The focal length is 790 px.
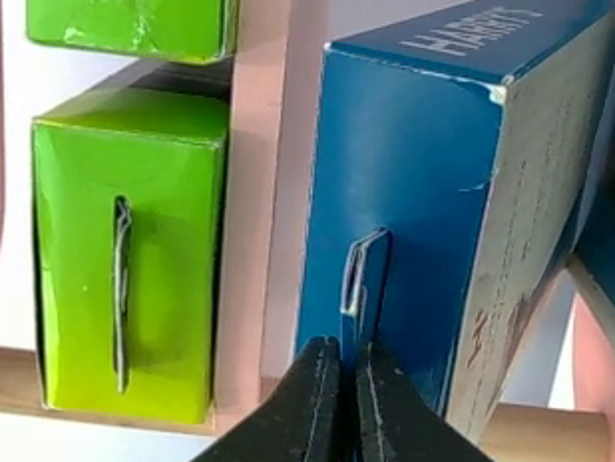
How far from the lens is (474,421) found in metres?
0.17

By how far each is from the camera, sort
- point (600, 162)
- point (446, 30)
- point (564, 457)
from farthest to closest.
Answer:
point (564, 457), point (600, 162), point (446, 30)

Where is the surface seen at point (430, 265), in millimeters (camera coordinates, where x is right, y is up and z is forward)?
(21, -6, 134)

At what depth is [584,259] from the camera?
292mm

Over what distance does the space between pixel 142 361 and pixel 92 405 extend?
0.082 ft

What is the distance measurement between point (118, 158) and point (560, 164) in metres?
0.12

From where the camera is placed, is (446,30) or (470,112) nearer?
(470,112)

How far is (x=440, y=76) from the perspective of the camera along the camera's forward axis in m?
0.13

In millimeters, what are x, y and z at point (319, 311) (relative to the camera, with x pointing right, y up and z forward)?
(2, -15, 145)

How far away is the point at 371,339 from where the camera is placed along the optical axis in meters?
0.14

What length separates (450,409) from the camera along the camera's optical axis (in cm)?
14.4

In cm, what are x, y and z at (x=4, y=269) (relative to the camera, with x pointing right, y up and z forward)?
(-22.4, -2.9, 59.2)

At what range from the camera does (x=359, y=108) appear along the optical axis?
0.13 metres

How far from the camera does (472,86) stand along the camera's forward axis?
0.12m

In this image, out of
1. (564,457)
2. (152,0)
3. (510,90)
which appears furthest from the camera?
(564,457)

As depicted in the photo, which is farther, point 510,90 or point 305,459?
point 510,90

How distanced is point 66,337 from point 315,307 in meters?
0.13

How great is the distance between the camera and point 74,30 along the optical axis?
0.21m

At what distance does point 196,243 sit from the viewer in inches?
9.16

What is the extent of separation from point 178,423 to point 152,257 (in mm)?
60

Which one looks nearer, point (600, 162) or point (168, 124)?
point (168, 124)

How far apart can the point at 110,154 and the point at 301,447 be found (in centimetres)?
15.2

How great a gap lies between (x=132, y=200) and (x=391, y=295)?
11.3cm
